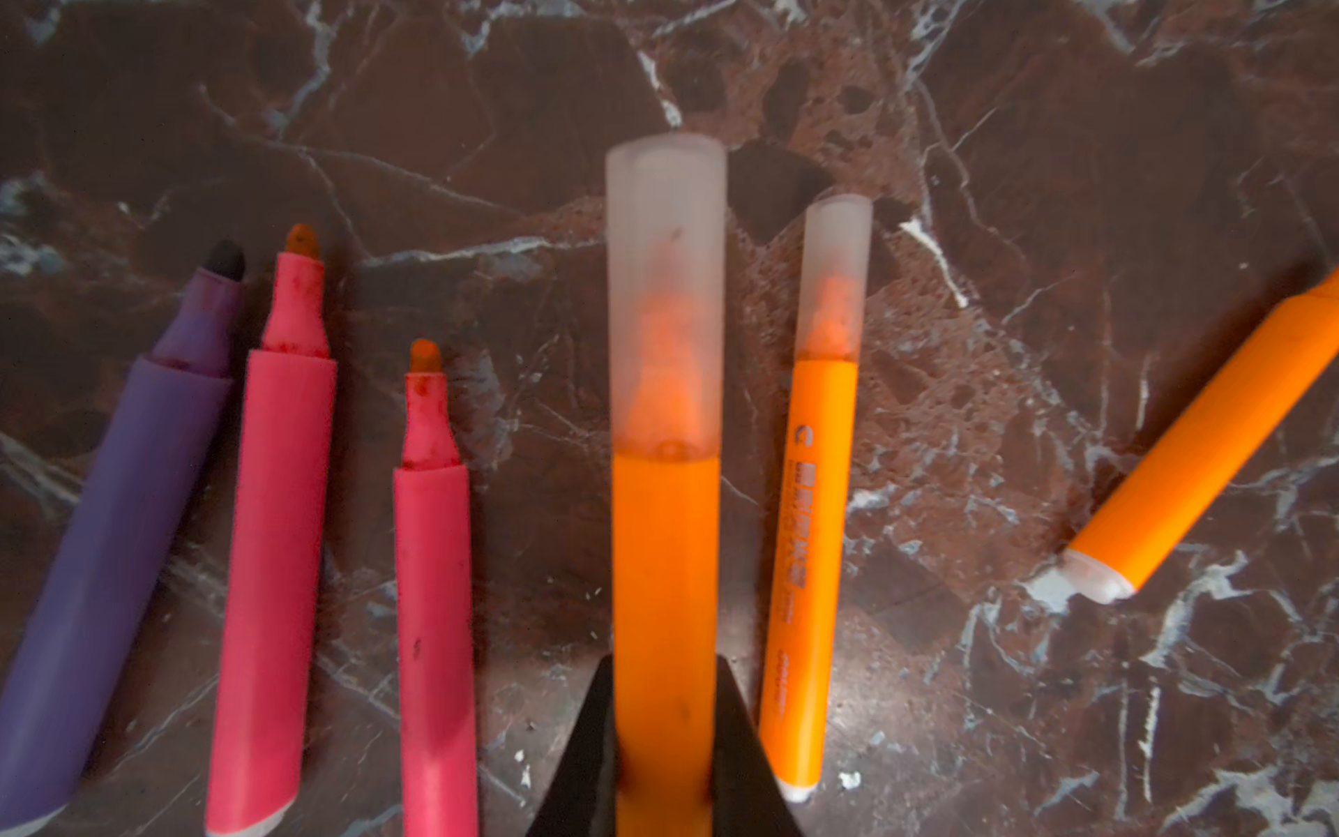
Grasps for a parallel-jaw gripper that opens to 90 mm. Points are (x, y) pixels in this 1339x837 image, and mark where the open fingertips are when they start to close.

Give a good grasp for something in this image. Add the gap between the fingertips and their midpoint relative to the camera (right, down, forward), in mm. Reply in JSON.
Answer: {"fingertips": [[733, 485], [872, 497]], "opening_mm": 37, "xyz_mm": [35, 18, 119]}

